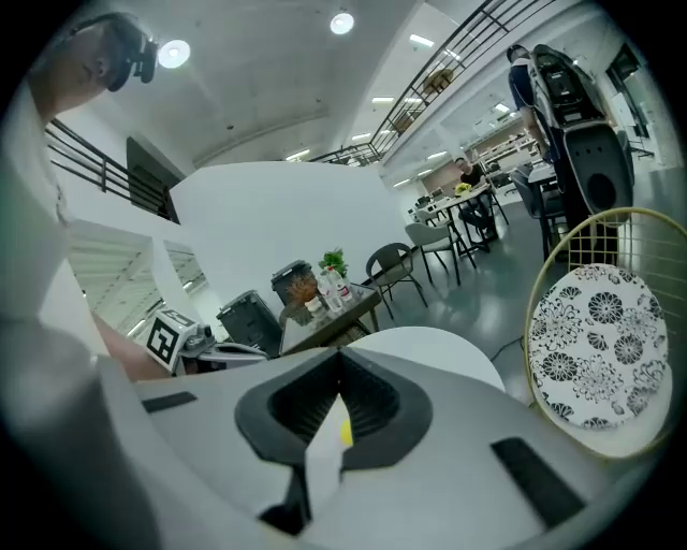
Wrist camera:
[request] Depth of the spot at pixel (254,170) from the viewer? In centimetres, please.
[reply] It's 253.2 cm away.
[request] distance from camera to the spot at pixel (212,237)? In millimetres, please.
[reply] Maybe 2363 mm.
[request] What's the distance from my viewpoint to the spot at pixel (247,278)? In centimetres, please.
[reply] It's about 245.7 cm away.
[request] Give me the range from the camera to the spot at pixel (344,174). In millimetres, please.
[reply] Close to 2974 mm.
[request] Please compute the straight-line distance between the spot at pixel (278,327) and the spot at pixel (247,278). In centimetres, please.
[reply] Somewhere around 98.5 cm.
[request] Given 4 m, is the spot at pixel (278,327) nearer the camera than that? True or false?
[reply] True.
